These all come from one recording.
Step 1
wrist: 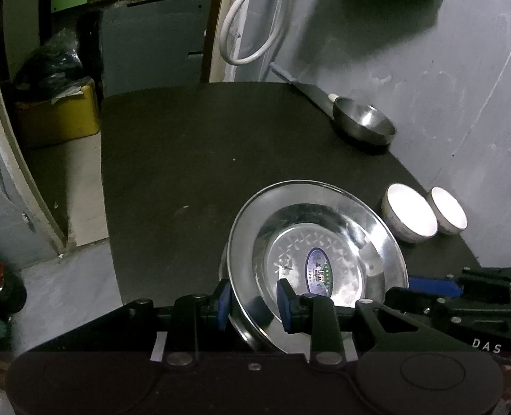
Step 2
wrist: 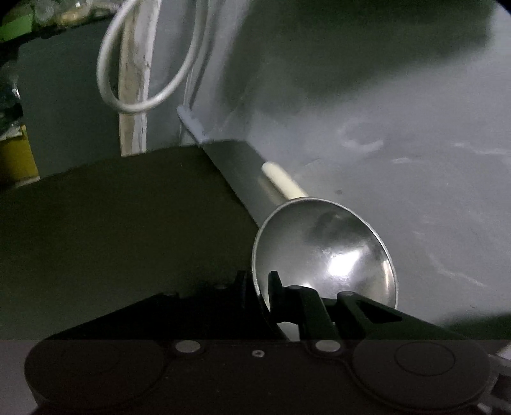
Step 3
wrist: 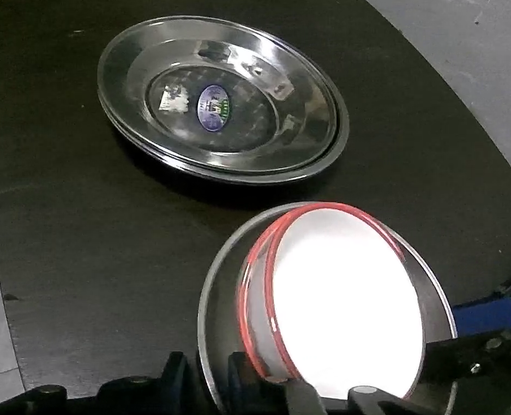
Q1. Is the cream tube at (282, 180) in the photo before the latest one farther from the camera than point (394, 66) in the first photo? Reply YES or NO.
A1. NO

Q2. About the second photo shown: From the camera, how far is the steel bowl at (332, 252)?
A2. 19.6cm

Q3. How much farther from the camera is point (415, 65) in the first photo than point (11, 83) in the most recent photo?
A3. 8.9cm

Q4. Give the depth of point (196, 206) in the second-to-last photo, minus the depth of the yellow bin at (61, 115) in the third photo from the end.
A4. -88.3cm

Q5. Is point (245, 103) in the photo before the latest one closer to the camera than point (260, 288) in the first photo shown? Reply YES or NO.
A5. NO

